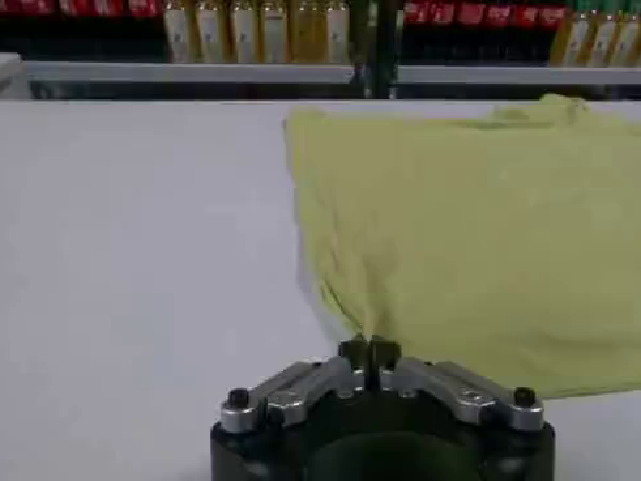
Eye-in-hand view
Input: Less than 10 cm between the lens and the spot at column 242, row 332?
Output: no
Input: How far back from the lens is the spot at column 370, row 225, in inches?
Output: 13.2 in
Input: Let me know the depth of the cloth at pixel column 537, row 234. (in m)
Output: 0.326 m
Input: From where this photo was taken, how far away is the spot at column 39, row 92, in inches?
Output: 48.4 in
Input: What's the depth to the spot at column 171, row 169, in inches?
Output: 16.1 in
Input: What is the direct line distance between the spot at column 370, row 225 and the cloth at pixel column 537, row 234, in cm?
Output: 13.0 cm
